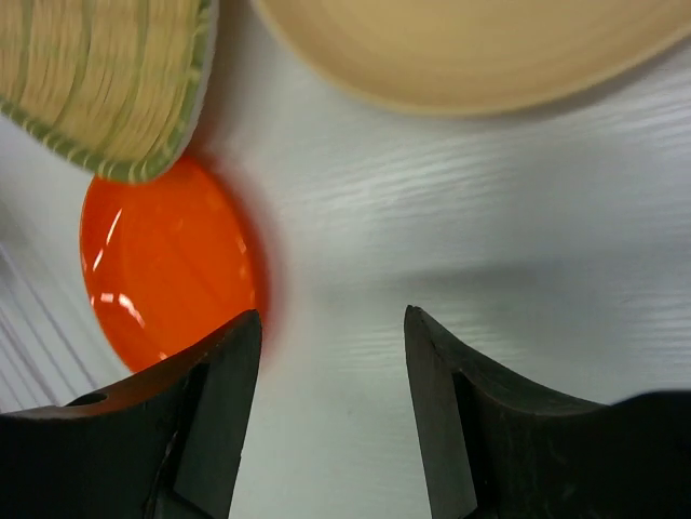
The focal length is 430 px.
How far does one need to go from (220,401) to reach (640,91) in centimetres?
15.6

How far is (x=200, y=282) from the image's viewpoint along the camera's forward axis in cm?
24.0

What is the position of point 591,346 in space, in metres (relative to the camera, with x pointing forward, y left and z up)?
(0.156, -0.090, -0.031)

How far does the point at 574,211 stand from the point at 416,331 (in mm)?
74

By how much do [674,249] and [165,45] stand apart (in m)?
0.238

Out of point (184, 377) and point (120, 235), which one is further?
point (120, 235)

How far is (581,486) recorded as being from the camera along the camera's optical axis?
0.148 ft

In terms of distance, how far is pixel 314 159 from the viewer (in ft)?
0.643

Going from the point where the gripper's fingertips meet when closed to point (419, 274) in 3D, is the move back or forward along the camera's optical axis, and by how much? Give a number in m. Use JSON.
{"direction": "forward", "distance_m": 0.033}

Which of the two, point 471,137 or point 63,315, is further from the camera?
point 63,315

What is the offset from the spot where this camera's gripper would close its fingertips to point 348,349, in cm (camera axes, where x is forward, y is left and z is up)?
(5.8, -0.5, -2.3)

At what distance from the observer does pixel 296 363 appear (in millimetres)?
225

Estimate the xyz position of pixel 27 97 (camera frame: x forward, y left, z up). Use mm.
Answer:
(249, 189, 97)

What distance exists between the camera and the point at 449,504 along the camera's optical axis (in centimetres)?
8.8

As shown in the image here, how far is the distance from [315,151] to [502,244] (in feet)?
0.300

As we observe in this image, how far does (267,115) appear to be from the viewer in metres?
0.203

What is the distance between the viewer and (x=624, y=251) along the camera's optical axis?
0.145m

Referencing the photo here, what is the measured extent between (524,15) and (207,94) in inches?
5.95

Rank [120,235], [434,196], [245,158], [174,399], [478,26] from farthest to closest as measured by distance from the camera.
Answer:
[120,235] > [245,158] > [434,196] > [478,26] > [174,399]

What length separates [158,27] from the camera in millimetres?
216

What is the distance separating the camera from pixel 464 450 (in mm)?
77

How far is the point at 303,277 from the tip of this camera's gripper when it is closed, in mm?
66

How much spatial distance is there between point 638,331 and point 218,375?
0.141 metres

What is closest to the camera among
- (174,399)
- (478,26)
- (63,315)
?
(174,399)

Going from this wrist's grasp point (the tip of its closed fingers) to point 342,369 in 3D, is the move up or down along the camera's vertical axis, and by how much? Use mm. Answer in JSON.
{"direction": "down", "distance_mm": 33}

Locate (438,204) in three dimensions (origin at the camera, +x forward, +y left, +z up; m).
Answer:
(0.173, -0.037, 0.023)

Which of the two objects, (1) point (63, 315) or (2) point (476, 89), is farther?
(1) point (63, 315)
